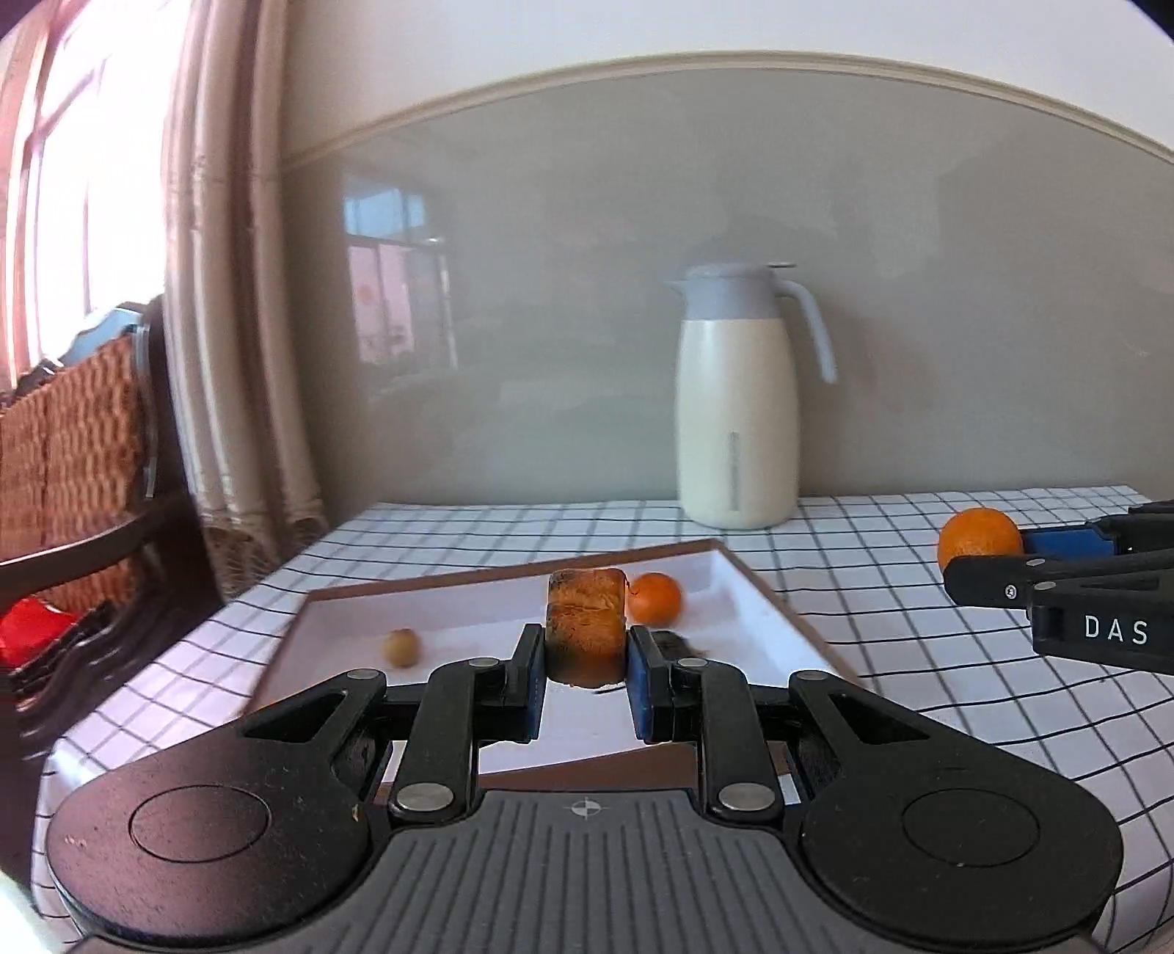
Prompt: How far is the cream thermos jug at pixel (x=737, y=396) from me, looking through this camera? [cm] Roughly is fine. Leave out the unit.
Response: 51

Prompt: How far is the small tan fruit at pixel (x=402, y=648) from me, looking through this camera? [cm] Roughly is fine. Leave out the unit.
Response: 36

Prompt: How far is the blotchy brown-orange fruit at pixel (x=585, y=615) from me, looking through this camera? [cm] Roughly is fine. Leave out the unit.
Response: 14

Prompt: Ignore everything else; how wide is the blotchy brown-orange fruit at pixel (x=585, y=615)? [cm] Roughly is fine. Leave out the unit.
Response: 2

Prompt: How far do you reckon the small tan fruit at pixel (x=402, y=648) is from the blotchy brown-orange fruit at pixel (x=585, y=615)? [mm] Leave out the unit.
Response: 261

